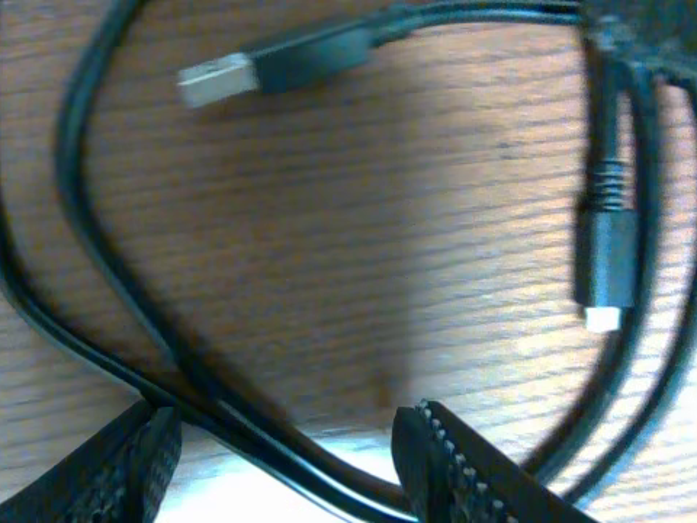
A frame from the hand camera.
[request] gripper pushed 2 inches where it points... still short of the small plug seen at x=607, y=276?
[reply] No.
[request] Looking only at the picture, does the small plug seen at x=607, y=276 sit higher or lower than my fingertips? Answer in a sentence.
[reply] In the picture, the small plug seen at x=607, y=276 appears higher than the fingertips.
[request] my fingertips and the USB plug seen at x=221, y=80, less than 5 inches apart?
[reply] Yes.
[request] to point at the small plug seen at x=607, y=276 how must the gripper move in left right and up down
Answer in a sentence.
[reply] To center the small plug seen at x=607, y=276 on the tool axis, the gripper moves 3 inches to the right and 1 inch up.
